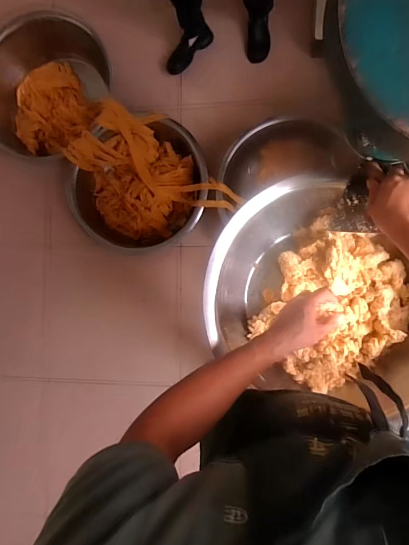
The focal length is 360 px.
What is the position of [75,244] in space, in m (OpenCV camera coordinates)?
(-0.581, -0.125, 1.602)

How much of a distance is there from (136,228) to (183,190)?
0.245 meters

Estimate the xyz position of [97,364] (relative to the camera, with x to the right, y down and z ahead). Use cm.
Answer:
(-54.7, 47.0, 181.8)

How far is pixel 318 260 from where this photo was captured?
724mm

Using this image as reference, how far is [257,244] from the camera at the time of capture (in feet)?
2.472

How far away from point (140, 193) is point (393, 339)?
107.7 centimetres

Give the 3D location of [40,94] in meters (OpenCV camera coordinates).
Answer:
(-0.672, -0.732, 1.465)

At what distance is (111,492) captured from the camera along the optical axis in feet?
1.050

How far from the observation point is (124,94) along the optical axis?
1493 millimetres

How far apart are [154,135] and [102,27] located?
0.435 m

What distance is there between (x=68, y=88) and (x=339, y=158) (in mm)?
1254

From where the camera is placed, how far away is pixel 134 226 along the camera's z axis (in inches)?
57.25

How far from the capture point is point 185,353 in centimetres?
166.4

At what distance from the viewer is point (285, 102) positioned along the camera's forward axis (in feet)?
5.114

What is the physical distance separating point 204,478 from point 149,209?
1212mm

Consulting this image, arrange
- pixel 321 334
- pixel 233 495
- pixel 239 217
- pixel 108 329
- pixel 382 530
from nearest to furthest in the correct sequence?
pixel 382 530 < pixel 233 495 < pixel 321 334 < pixel 239 217 < pixel 108 329

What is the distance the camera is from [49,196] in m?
1.588

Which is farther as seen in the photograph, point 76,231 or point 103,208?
point 76,231

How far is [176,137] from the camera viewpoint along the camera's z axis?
4.759 ft

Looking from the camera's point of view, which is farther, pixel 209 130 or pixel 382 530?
pixel 209 130

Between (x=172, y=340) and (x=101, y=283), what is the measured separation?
19.22 inches

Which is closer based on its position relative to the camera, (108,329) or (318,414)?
(318,414)

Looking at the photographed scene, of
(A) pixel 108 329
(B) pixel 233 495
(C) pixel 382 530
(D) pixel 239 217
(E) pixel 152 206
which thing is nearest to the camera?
(C) pixel 382 530
